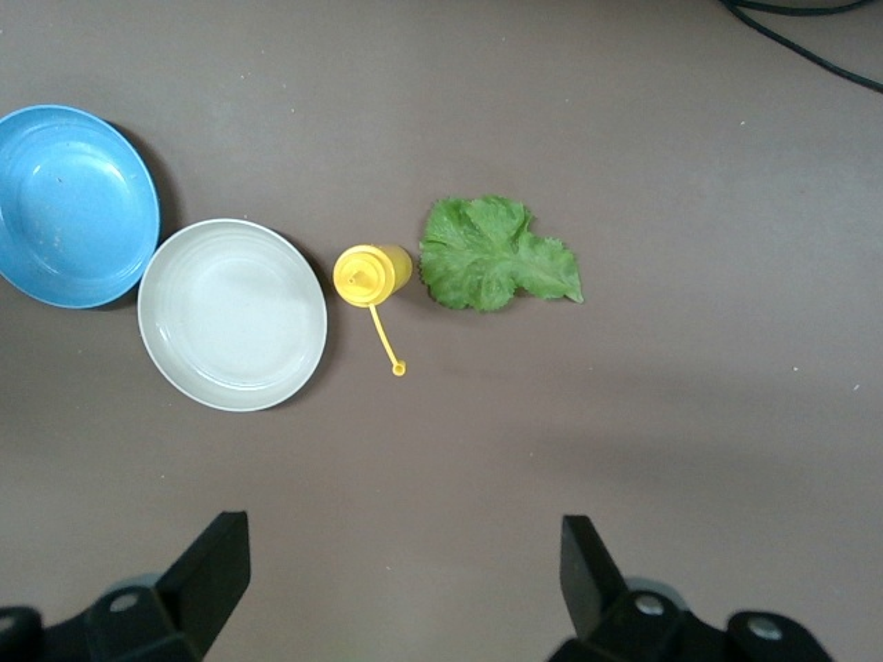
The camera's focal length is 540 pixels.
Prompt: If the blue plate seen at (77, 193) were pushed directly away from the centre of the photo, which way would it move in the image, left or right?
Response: left

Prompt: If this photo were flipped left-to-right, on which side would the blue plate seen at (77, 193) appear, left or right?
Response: right

